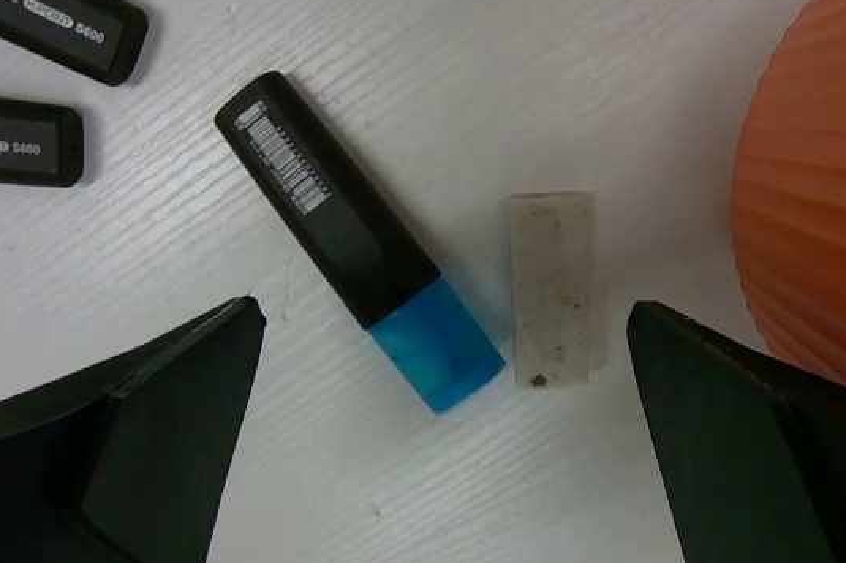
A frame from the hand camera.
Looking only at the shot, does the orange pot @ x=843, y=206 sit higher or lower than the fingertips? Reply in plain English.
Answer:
The orange pot @ x=843, y=206 is higher in the shot.
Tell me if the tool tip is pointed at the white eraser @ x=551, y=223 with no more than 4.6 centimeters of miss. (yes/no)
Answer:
Yes
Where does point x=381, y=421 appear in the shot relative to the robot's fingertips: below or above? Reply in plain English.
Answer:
Point x=381, y=421 appears below the robot's fingertips in the shot.
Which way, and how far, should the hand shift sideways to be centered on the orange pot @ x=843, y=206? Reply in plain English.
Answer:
The side-to-side move that centers the gripper on the orange pot @ x=843, y=206 is 6.3 centimeters to the right.
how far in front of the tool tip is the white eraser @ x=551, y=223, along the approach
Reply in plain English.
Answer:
For the fingertips to be even with the white eraser @ x=551, y=223, the arm must advance 2.7 centimeters.
